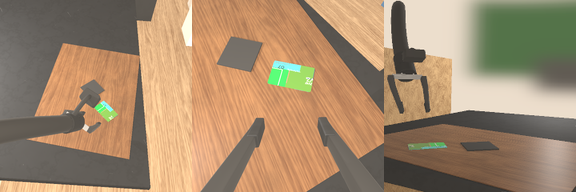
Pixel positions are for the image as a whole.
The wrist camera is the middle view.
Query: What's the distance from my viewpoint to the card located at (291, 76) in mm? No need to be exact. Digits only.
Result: 228
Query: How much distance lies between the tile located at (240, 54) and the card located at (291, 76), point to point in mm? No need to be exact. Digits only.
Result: 121
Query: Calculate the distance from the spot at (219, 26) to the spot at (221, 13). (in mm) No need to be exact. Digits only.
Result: 42
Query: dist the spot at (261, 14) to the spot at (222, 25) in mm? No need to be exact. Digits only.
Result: 96
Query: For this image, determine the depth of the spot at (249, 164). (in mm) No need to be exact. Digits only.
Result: 182
